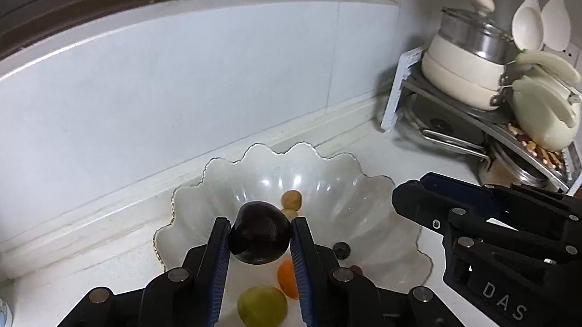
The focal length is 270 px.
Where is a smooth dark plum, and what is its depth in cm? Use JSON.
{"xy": [261, 233], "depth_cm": 11.0}
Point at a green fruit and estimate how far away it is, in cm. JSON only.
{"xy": [262, 309], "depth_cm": 21.0}
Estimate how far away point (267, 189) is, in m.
0.349
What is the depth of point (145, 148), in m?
0.295
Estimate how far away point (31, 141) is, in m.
0.201
